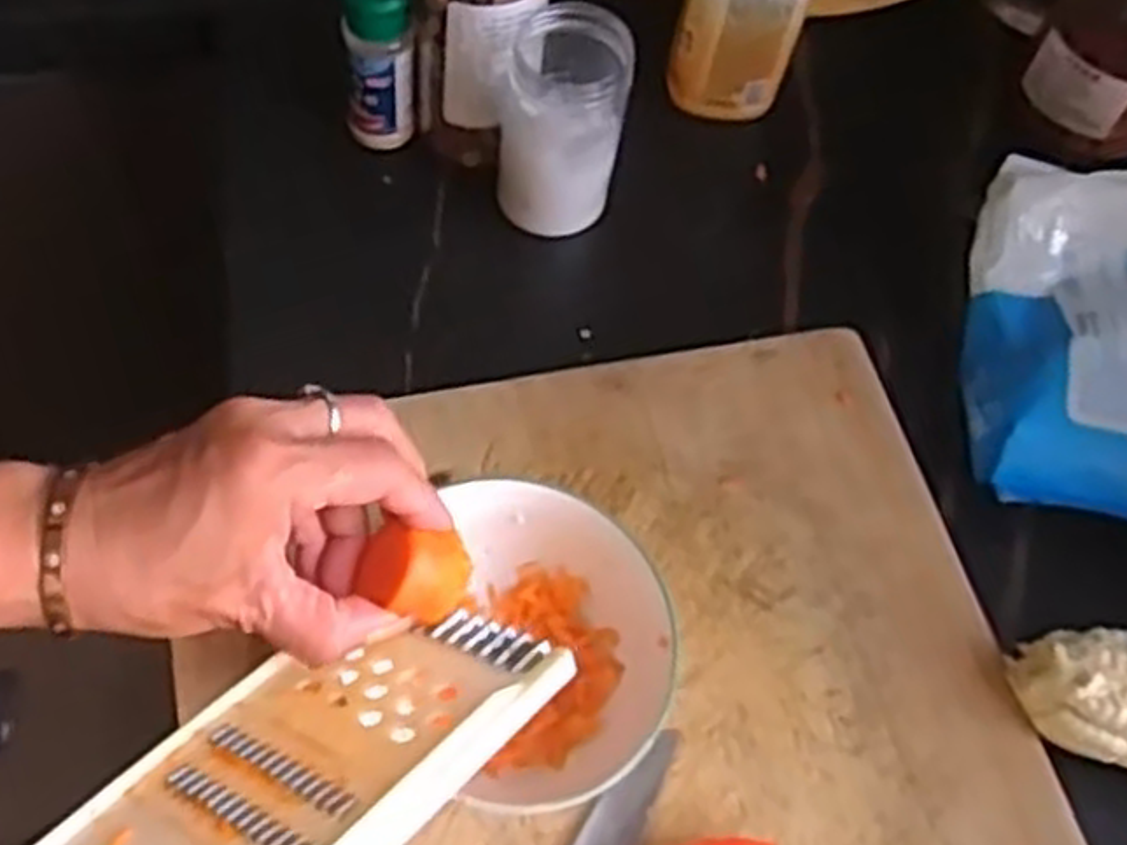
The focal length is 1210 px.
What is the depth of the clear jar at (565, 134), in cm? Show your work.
Edge pixels: (582, 1), (533, 236)
Real size ≈ 12.1 cm
Apparent size = √((582 − 533)² + (236 − 1)²) = 240 px
Depth = focal length × real size / apparent size = 1210 × 12.1 / 240 = 61.0 cm
